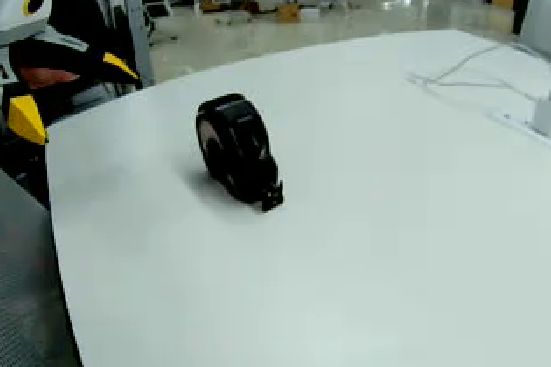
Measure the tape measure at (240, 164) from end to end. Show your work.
Real size ≈ 9.8 cm
Opposite edges: (220, 98), (252, 201)
Apparent size = √((252 − 220)² + (201 − 98)²) = 108 px
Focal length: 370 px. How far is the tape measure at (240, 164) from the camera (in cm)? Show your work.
Depth = focal length × real size / apparent size = 370 × 9.8 / 108 = 33.6 cm
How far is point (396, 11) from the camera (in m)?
4.081
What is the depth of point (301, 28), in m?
3.533
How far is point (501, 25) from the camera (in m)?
3.841
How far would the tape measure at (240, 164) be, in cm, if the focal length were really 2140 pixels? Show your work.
Depth = focal length × real size / apparent size = 2140 × 9.8 / 108 = 194.2 cm
